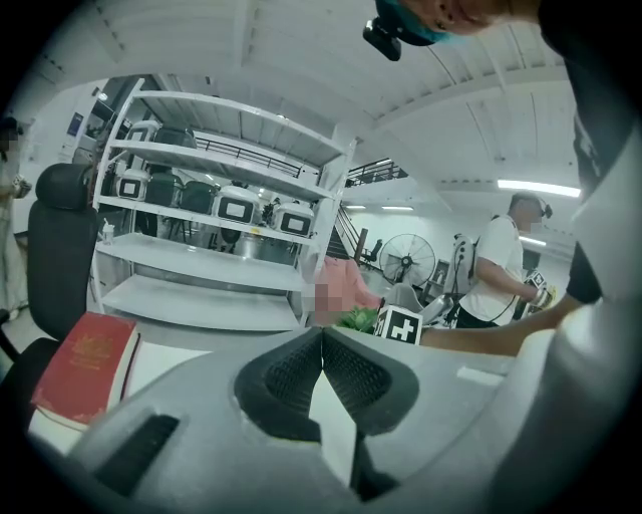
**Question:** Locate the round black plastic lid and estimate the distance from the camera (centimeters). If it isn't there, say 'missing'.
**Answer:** missing

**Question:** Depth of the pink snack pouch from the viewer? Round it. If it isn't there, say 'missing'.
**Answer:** missing

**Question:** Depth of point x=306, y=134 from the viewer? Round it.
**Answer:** Roughly 100 cm from the viewpoint.

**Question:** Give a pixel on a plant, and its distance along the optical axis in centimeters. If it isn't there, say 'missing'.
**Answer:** x=355, y=320, 39 cm

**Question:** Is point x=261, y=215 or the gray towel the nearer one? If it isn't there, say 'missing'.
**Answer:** missing

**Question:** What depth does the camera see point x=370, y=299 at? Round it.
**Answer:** Depth: 163 cm.

